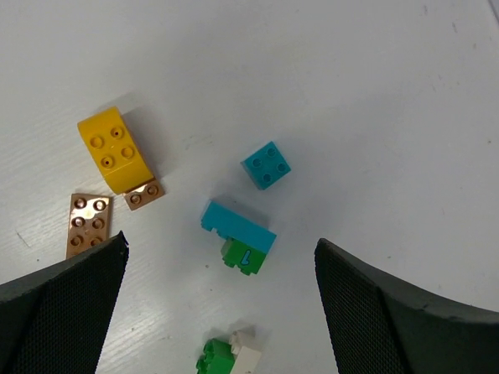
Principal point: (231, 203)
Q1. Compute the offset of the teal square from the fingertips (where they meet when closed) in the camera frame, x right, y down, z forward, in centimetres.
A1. (3.6, -5.1, 13.9)

